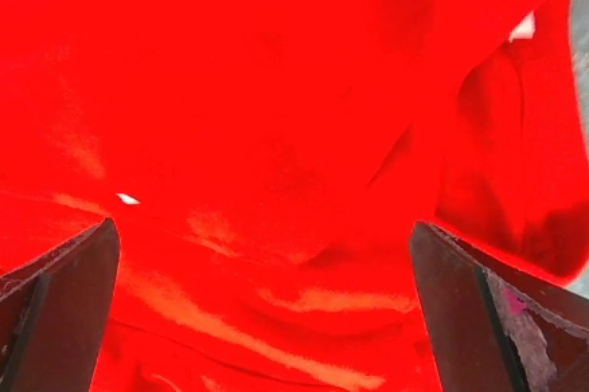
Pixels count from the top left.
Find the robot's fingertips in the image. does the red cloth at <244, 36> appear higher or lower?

higher

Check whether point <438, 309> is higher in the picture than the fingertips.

no

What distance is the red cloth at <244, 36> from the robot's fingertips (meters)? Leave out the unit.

0.055

